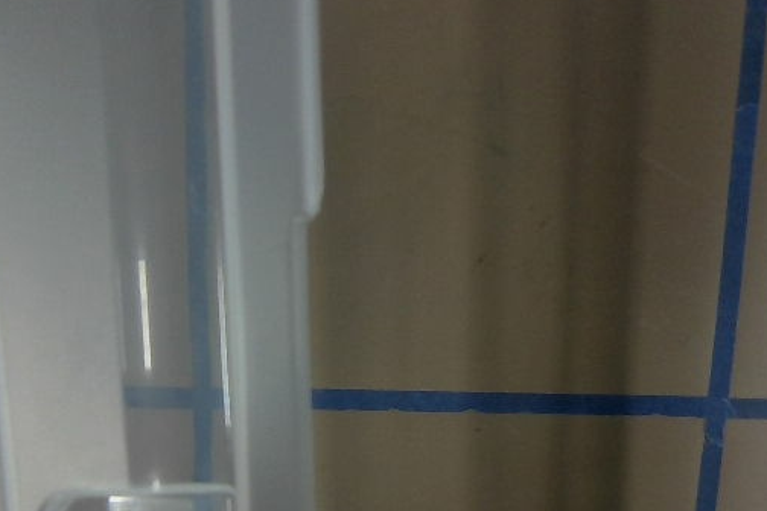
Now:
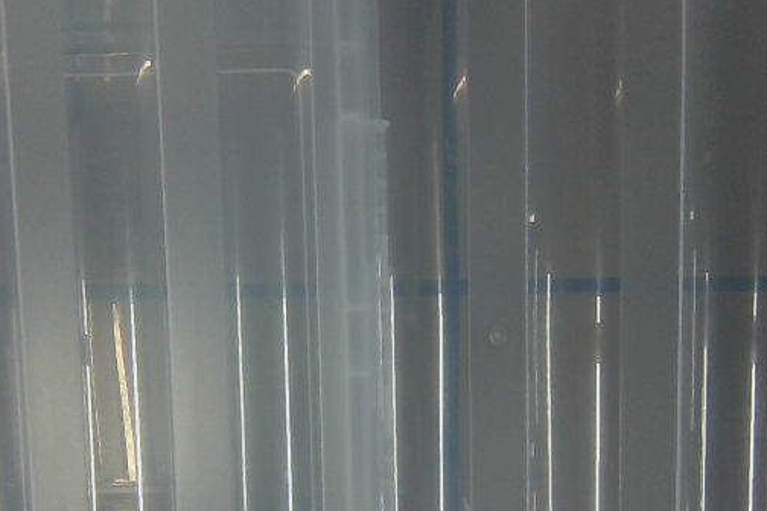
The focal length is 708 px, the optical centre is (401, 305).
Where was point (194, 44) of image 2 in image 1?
out of view
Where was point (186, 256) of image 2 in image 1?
out of view
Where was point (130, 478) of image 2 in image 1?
out of view
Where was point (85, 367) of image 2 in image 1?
out of view
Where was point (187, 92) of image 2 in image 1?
out of view
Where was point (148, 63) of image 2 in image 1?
out of view
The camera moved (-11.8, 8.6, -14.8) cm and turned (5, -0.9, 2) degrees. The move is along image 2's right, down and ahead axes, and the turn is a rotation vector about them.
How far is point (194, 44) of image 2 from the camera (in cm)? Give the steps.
Match in image 1: out of view, so can't triangulate
Depth by eye ≈ 45.4 cm
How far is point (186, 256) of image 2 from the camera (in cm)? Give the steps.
Match in image 1: out of view, so can't triangulate
Depth by eye ≈ 46.4 cm
